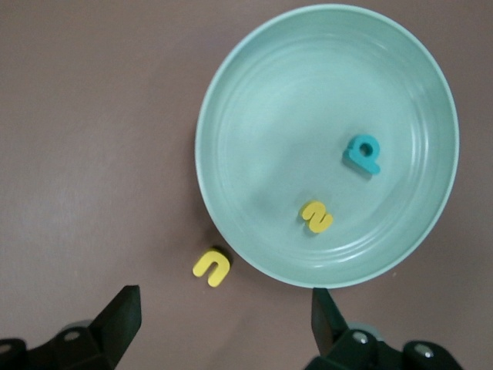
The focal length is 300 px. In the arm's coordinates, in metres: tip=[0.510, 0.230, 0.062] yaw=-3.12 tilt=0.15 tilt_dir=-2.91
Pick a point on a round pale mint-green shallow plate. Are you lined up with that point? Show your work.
Round pale mint-green shallow plate: at (326, 75)
Spot straight below the gripper: (221, 259)
Error right in the picture ~ 0.082 m
Error up in the picture ~ 0.137 m
Picture right, in the arm's axes = (cos(yaw), sin(yaw)) = (cos(-3.12), sin(-3.12)) = (-1.000, -0.022)
Picture up, in the arm's axes = (-sin(yaw), cos(yaw)) = (0.022, -1.000)
Move = error right * picture right + error up * picture up = 0.082 * (-1.000, -0.022) + 0.137 * (0.022, -1.000) = (-0.079, -0.139) m
Goal = tip + move = (0.510, 0.230) + (-0.079, -0.139) = (0.431, 0.091) m
Distance to move = sqrt((-0.079)**2 + (-0.139)**2) = 0.160 m
Lined up (within 0.02 m)? 0.160 >= 0.02, so no
